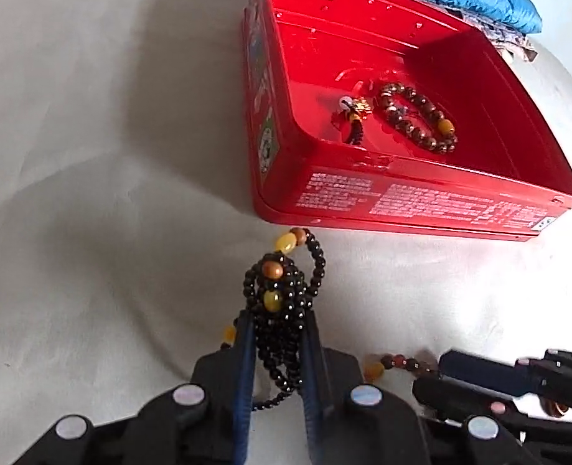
Query: How far off is the open red tin @ (399, 203) from whoever took this picture? Roughly is fine.
Result: approximately 21 cm
Query: Guess how far point (251, 303) is from the lens. Roughly is fine.
Result: approximately 12 cm
Query: What's the distance from my viewpoint to point (564, 39)? Roughly is fine.
Result: approximately 73 cm
Query: What is the depth value of point (369, 120)? Roughly is fine.
Result: approximately 29 cm
Query: Which is nearer to us in this shot, point (101, 267) or point (470, 66)?
Result: point (101, 267)
Query: Range to point (475, 259)? Roughly is fine.
Result: approximately 25 cm
